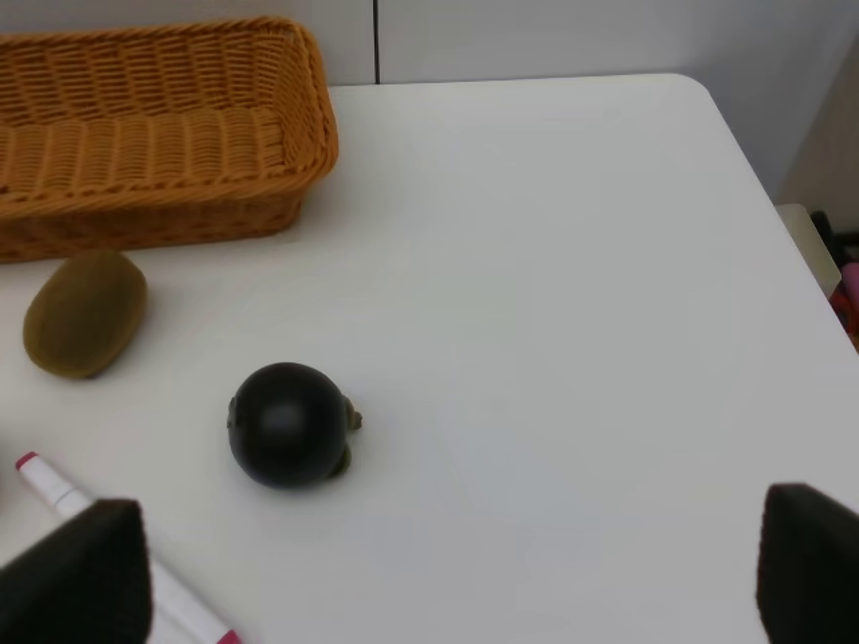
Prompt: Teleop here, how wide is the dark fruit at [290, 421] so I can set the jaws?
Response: 70 millimetres

